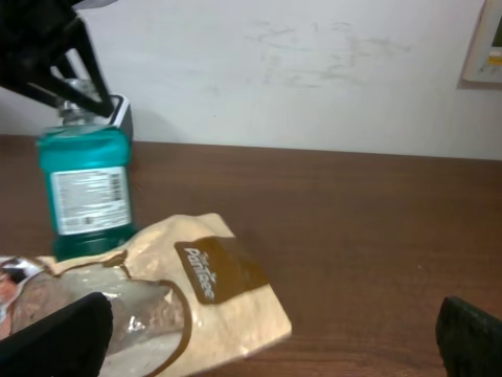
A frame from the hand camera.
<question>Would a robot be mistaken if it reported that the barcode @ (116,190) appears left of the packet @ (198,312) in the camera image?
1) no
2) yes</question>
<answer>1) no</answer>
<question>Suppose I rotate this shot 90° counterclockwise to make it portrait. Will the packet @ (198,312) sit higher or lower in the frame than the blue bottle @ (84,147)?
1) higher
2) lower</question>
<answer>1) higher</answer>
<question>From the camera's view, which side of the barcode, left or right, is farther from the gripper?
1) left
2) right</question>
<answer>1) left</answer>
